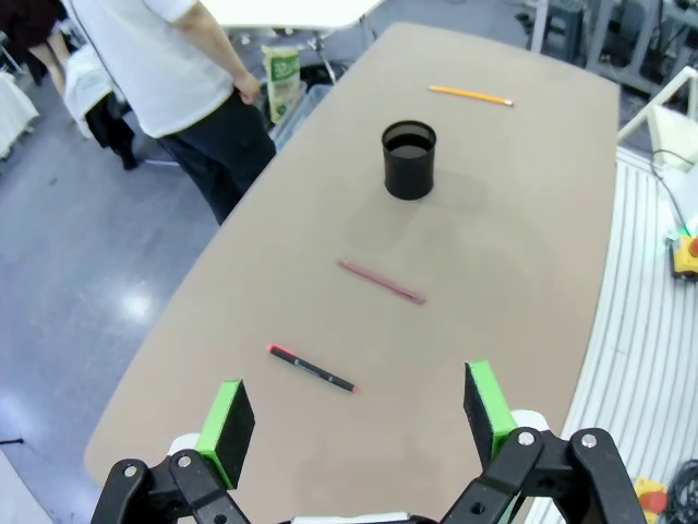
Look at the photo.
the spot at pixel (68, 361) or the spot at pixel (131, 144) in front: the spot at pixel (68, 361)
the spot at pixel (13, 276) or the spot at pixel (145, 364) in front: the spot at pixel (145, 364)
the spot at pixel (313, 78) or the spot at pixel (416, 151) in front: the spot at pixel (416, 151)
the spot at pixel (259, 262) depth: 61 cm
